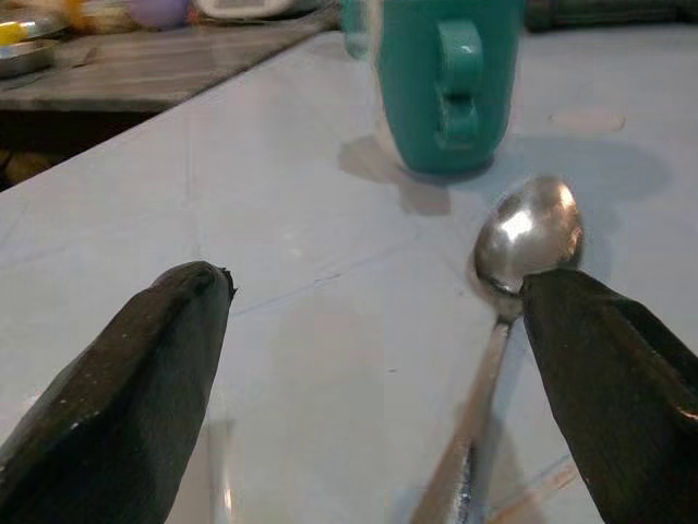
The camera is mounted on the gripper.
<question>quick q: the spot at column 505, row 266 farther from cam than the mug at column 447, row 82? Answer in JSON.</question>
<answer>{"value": false}</answer>
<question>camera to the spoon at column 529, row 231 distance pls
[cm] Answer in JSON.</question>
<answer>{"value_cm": 17.2}</answer>
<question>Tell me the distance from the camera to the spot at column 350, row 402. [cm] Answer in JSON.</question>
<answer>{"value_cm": 13.5}</answer>
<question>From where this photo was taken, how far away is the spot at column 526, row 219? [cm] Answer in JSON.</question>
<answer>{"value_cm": 17.6}</answer>
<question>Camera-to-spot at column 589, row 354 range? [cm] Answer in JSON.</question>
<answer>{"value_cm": 7.5}</answer>
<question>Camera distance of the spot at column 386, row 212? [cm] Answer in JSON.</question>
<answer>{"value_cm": 22.5}</answer>
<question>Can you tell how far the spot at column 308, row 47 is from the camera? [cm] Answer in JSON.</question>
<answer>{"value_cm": 62.6}</answer>
